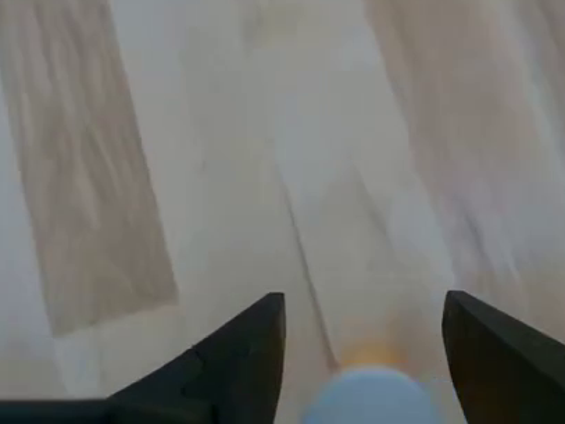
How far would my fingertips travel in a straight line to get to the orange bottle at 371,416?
approx. 1.2 inches
